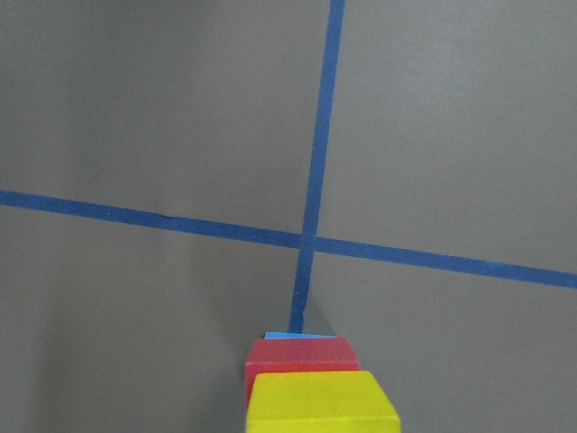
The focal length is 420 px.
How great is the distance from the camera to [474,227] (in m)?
0.284

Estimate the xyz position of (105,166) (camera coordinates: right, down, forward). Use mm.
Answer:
(-126, -36, 287)

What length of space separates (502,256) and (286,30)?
8.47 inches

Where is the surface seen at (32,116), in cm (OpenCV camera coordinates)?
(-17.8, -7.0, 28.9)

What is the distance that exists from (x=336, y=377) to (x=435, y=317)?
12.7 centimetres

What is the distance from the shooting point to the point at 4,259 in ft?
0.928

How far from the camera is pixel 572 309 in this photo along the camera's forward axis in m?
0.280

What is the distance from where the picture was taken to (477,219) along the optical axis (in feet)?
0.933

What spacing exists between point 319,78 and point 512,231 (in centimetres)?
16.8

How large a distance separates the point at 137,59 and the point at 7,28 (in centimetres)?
9.5

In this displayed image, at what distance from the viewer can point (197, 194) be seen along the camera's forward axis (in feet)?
0.939

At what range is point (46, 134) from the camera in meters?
0.288

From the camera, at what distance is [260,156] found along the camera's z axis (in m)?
0.288

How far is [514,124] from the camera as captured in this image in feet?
0.945

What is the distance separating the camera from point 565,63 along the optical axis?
29.0 cm

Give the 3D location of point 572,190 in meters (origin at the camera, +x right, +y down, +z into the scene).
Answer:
(0.194, -0.019, 0.285)

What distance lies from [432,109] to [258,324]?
7.44 inches

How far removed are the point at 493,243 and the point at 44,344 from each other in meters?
0.310
